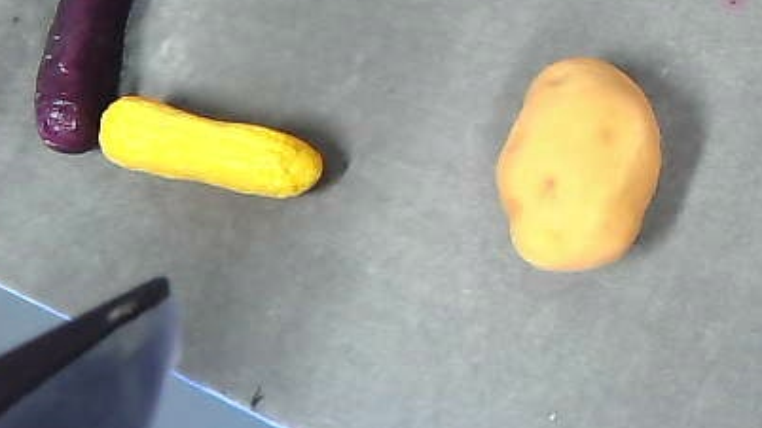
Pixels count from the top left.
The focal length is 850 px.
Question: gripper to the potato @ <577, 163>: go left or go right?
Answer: right

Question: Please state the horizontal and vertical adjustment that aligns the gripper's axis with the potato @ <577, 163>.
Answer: 1.6 in right, 2.3 in down

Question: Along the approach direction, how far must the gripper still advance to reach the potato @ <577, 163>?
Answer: about 7.6 in

